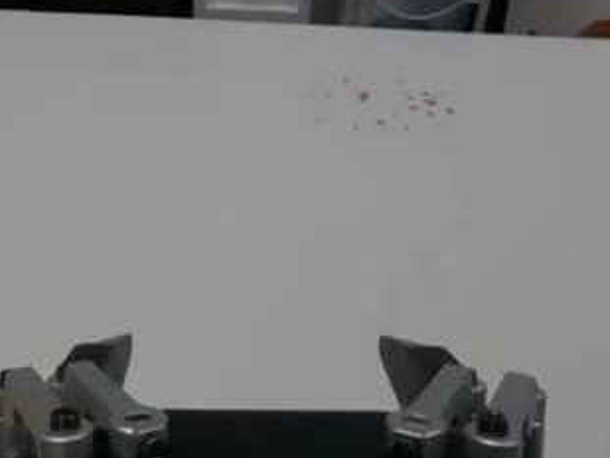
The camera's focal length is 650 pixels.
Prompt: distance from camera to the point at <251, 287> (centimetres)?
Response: 37.2 cm

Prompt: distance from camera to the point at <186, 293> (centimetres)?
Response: 36.2 cm

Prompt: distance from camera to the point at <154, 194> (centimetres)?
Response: 42.8 cm

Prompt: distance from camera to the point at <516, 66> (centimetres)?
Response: 61.9 cm

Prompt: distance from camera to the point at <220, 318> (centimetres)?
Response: 35.1 cm

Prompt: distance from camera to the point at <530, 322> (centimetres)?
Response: 37.2 cm

